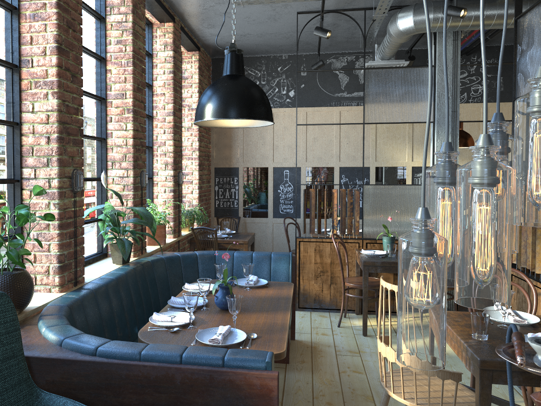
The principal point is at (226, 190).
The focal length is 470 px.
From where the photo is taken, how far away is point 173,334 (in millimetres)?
2545

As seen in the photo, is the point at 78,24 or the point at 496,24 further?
the point at 496,24

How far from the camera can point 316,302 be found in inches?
205

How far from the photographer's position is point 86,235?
12.3ft

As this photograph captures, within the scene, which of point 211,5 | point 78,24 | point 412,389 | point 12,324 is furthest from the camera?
point 211,5

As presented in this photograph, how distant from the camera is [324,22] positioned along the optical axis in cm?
548

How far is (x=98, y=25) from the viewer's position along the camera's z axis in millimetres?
3933

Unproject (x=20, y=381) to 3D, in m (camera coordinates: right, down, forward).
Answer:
(-0.78, 0.73, 1.77)

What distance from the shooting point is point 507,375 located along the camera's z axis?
105 centimetres

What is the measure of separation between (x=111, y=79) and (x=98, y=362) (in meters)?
2.72

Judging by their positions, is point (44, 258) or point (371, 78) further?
point (371, 78)

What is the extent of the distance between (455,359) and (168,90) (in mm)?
3804

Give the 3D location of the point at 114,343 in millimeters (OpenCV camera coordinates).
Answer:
(-468, 642, 1962)

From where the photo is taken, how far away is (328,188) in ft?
22.5

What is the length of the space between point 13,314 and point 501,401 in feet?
8.05

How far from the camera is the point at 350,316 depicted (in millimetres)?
5038

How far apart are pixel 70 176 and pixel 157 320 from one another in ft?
3.40

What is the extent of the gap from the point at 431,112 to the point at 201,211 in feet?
10.4

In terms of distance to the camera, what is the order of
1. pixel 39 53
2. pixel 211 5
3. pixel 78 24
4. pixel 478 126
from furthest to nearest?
pixel 478 126
pixel 211 5
pixel 78 24
pixel 39 53

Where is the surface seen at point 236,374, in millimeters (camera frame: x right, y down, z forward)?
(42, 694, 1765)

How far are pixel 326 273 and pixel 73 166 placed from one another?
10.6 ft

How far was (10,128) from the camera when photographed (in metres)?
2.78

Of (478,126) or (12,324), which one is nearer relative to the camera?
(12,324)
